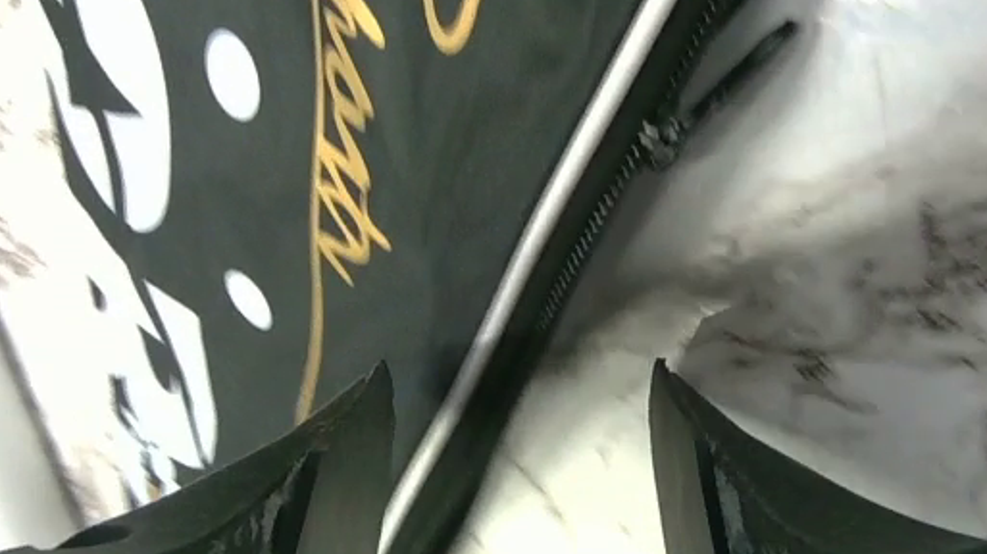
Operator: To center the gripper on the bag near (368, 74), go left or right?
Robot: Left
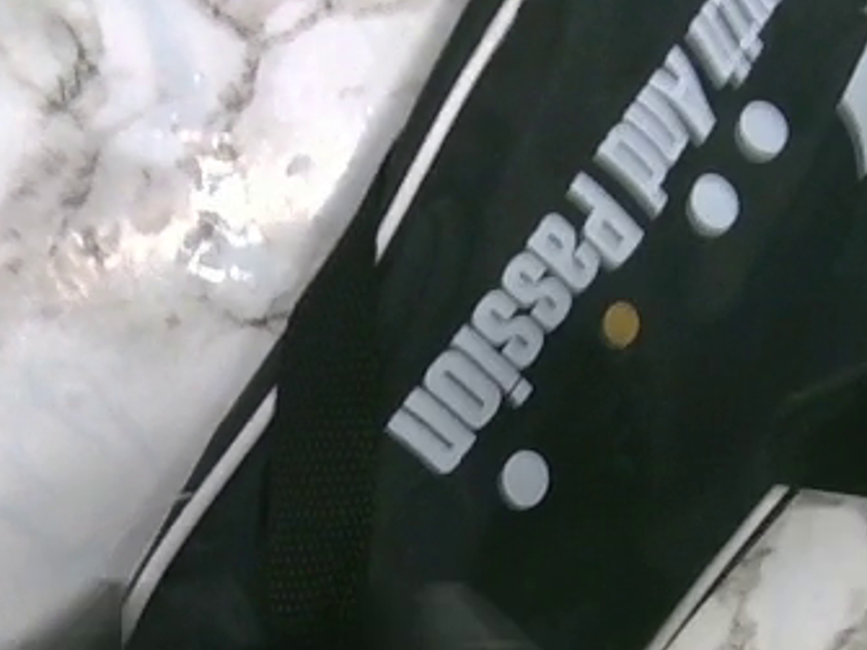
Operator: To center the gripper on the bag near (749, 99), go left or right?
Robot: Right
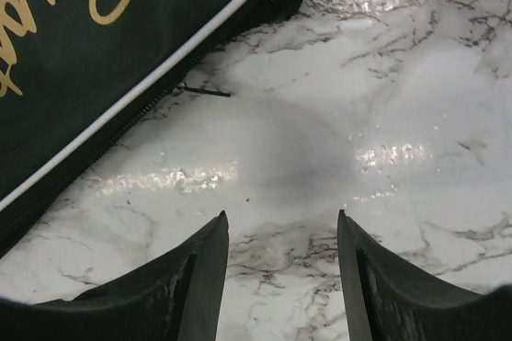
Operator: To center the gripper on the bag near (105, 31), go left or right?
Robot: Left
